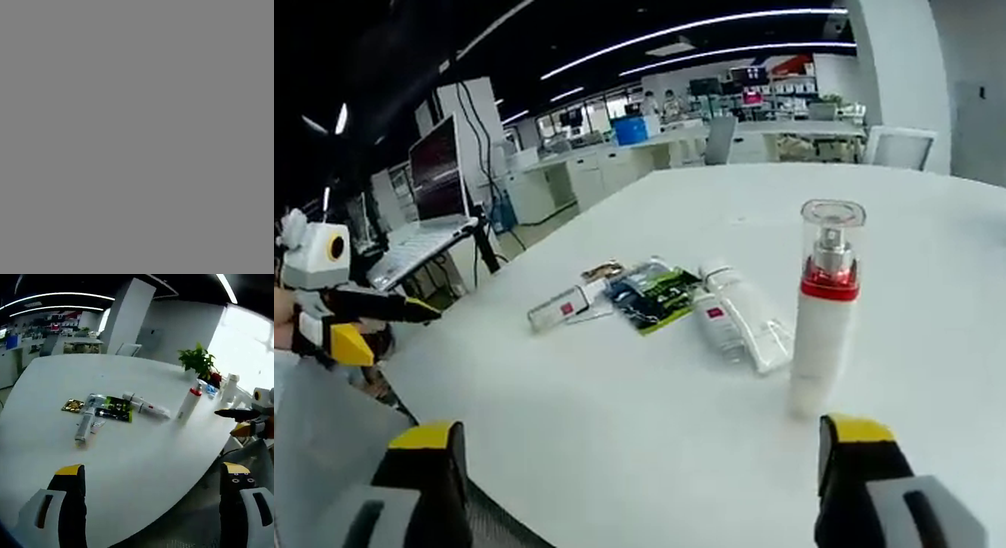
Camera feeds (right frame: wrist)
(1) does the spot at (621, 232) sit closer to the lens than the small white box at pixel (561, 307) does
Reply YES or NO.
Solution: NO
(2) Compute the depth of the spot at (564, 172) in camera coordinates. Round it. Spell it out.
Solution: three hundred seventy-eight centimetres
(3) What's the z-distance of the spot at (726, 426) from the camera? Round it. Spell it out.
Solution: twenty-two centimetres
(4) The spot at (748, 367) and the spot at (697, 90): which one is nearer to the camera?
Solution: the spot at (748, 367)
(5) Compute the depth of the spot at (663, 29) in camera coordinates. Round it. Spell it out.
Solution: three hundred seventy-four centimetres
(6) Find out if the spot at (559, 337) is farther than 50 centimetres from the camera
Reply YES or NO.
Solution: NO
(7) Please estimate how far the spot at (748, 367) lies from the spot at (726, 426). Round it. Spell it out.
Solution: seven centimetres
